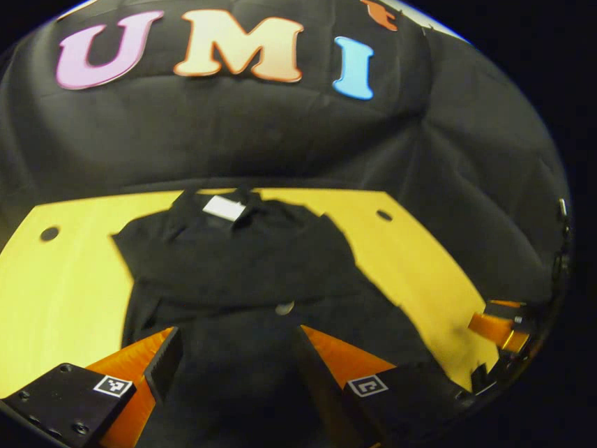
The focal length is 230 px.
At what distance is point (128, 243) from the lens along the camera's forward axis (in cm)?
28.6

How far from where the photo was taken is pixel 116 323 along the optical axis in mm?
173

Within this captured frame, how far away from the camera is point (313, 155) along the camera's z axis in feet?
2.38

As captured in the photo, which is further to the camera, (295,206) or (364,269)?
(295,206)

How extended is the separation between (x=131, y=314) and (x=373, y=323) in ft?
1.06

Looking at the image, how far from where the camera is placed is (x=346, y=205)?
22.64 inches

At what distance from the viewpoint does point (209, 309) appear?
9.25 inches

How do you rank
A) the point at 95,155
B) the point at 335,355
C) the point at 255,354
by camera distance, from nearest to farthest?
the point at 335,355
the point at 255,354
the point at 95,155

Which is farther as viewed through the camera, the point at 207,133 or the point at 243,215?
the point at 207,133

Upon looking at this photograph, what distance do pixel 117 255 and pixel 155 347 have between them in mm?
273

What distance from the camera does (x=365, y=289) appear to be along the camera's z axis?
32.3 cm

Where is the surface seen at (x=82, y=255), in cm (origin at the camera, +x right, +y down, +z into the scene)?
(-34.9, 5.5, 23.1)

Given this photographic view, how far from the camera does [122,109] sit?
0.37 meters

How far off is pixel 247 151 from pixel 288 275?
47.1 cm

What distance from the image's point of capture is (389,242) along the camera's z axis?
1.580 feet

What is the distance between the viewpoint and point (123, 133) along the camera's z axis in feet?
1.35

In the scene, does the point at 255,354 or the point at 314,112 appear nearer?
the point at 255,354

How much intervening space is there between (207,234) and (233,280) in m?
0.12

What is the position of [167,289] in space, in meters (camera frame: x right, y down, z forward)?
(-0.169, 0.099, 0.241)

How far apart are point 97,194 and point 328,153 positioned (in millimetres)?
787

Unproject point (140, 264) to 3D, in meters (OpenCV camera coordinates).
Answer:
(-0.229, 0.068, 0.260)

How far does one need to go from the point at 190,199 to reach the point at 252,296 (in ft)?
0.93

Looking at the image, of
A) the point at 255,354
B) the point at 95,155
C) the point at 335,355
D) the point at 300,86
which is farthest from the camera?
the point at 300,86
